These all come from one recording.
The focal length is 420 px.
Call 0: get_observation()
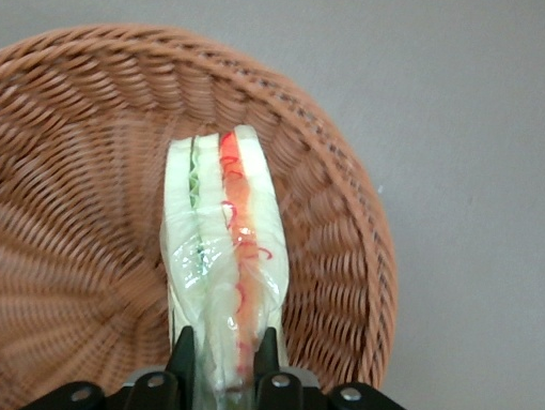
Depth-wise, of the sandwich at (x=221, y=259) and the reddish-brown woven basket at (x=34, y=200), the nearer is the sandwich.
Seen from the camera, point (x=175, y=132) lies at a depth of 0.257 m.
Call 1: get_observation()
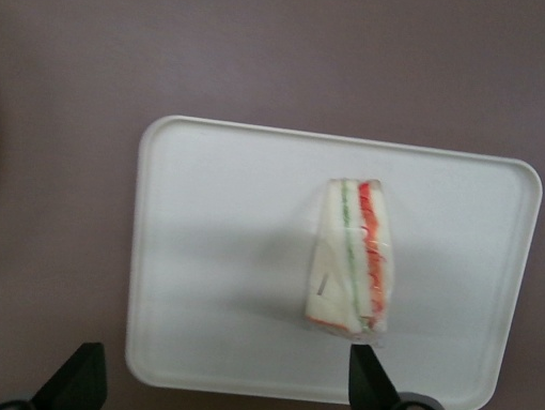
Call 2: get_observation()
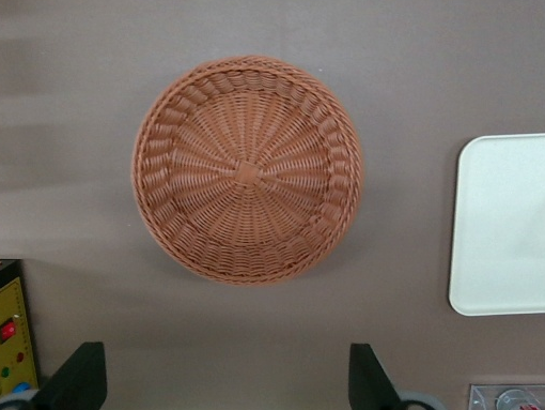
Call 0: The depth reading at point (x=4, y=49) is 0.207 m.
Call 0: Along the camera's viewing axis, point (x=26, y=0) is 0.259 m out.
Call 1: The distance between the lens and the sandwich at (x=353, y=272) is 0.390 m.
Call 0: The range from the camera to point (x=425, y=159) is 0.278 m.
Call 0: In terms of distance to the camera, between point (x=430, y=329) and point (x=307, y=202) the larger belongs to point (x=430, y=329).
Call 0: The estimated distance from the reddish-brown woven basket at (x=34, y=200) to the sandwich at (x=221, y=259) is 0.164 m.
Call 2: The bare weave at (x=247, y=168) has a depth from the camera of 0.570 m.
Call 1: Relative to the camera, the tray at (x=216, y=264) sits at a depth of 0.399 m.
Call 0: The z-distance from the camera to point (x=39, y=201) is 0.256 m.
